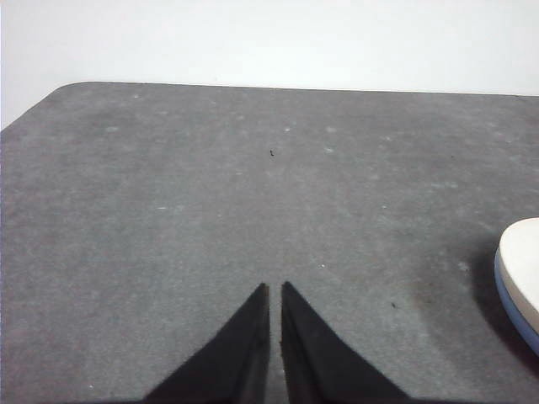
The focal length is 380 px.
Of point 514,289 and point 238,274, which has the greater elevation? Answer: point 514,289
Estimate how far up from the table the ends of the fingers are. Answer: 4.7 inches
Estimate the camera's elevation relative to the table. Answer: 8.3 inches
